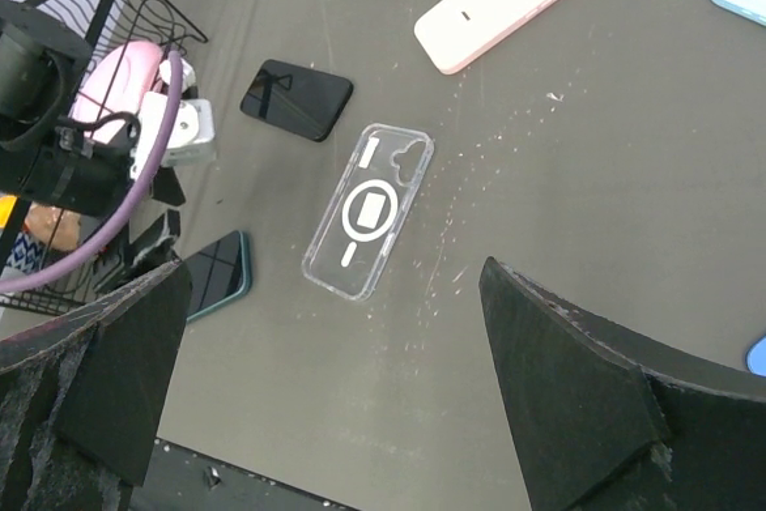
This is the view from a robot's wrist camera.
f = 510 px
Measuring x from the photo's centre, increasing to the right, is the teal phone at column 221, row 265's horizontal error positive or negative?
[A] positive [B] negative
Answer:
[B] negative
If I crop the image to keep only what lies left of the gripper, will the teal phone still be in the crop?
[A] yes [B] no
Answer:
[A] yes
